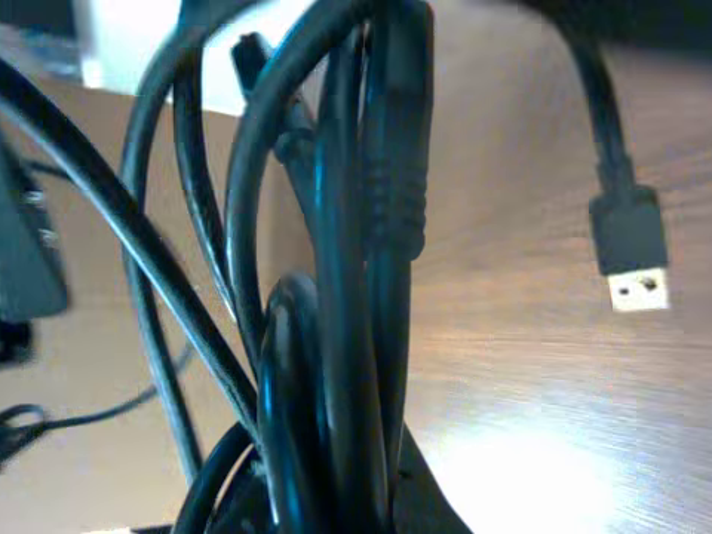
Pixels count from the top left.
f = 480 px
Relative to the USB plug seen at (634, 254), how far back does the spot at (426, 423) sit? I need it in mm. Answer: 183 millimetres
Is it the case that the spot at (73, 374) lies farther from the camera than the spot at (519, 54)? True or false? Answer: True
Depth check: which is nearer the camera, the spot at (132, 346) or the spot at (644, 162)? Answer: The spot at (644, 162)
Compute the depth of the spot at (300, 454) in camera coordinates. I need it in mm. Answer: 67 millimetres
